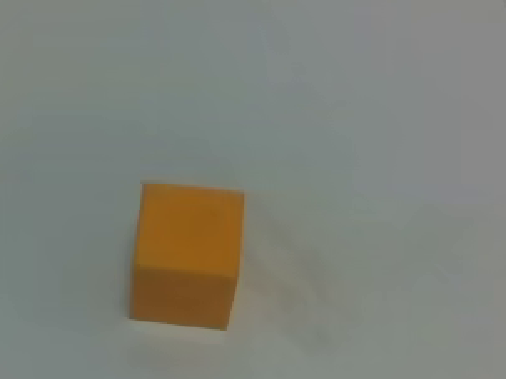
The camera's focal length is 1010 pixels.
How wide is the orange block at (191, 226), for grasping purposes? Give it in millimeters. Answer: About 38 mm
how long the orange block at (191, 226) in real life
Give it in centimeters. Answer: About 5 cm
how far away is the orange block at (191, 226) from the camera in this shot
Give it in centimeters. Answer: About 38 cm
